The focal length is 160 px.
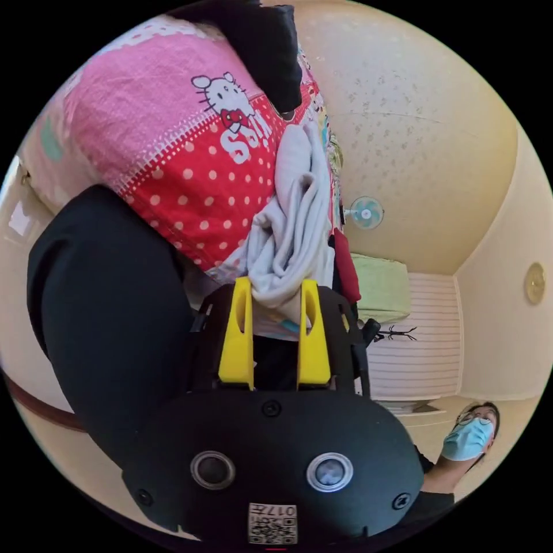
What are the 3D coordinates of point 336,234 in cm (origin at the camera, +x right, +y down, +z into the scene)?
(27.0, -22.6, 71.8)

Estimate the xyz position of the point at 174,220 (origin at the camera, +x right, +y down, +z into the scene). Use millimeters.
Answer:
(-78, -46, 103)

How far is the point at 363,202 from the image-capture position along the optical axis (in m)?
1.40

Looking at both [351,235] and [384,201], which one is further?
[351,235]

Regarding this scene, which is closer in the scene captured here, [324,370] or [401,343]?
[324,370]

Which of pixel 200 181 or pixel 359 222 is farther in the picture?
pixel 359 222

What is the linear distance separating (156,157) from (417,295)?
3279 millimetres

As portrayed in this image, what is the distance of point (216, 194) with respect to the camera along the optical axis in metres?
0.11

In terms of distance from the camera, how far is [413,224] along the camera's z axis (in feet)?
5.13

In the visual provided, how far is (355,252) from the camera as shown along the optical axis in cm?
236.2

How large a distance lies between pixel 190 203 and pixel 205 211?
1.4cm

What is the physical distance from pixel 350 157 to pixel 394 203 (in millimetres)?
746

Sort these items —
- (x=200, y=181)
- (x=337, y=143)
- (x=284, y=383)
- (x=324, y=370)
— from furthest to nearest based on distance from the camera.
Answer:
(x=337, y=143), (x=284, y=383), (x=200, y=181), (x=324, y=370)

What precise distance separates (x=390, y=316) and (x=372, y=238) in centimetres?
118.3

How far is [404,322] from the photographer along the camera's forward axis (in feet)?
6.88

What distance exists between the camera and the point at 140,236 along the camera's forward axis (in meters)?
0.09

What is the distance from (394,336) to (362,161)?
7.973 ft

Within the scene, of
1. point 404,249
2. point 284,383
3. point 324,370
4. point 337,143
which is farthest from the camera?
point 404,249

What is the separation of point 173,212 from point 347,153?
170.8 cm

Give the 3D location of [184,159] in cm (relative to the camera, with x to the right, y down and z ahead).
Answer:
(-6.2, -8.1, 7.8)

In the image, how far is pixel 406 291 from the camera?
81.48 inches

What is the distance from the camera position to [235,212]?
131mm

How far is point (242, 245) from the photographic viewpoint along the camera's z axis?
0.518ft
